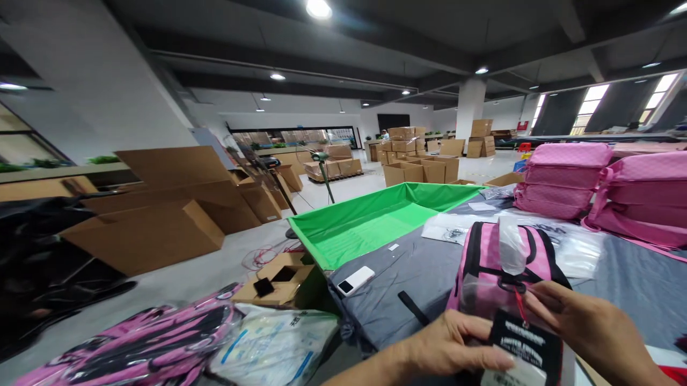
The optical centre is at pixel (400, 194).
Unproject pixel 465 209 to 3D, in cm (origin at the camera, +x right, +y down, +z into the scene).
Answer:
(50.3, 15.9, 130.3)

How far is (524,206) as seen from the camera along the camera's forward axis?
1.236 meters

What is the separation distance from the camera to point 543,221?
3.529 feet

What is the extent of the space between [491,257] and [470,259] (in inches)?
1.49

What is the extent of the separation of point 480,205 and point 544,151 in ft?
2.003

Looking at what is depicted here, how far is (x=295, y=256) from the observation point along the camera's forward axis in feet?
4.449

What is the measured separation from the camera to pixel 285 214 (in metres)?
2.910

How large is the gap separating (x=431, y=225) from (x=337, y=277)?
62.5 cm

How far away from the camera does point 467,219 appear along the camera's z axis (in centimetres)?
114.6

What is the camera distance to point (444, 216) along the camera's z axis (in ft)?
3.851

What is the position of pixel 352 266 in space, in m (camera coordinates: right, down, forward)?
(-0.218, 0.443, 0.773)

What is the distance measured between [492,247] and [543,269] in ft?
0.259

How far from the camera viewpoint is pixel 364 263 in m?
0.789

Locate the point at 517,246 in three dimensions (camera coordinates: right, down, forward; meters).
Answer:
(0.193, 0.114, 0.278)

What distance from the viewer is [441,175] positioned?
3219 millimetres

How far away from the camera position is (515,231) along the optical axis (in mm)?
305
